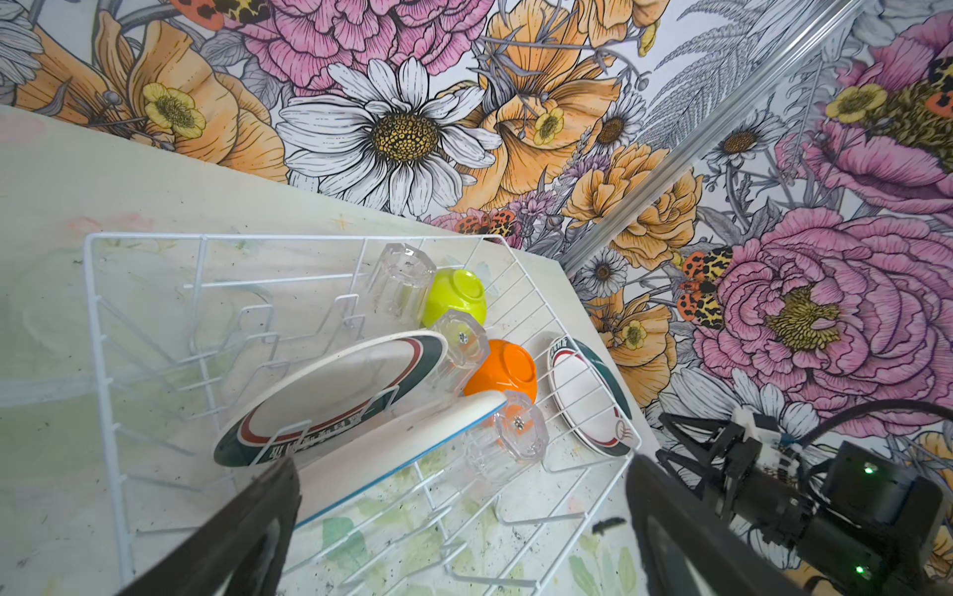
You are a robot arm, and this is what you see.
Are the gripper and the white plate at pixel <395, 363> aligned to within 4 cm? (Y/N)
N
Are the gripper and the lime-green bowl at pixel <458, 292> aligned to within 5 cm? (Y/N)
N
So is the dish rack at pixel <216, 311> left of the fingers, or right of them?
Left
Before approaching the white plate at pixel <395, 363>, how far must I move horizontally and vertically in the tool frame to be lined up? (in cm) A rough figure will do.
Left: 5 cm, down: 8 cm
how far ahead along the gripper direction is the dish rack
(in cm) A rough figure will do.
About 24 cm
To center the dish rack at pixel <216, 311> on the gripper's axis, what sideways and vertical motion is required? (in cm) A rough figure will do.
Left: 25 cm, down: 9 cm
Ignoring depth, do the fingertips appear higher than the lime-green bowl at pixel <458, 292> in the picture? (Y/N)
N
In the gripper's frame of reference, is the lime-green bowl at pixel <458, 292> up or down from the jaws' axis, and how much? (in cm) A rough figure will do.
Down: 12 cm
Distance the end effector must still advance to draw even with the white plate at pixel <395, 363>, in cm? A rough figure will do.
About 14 cm
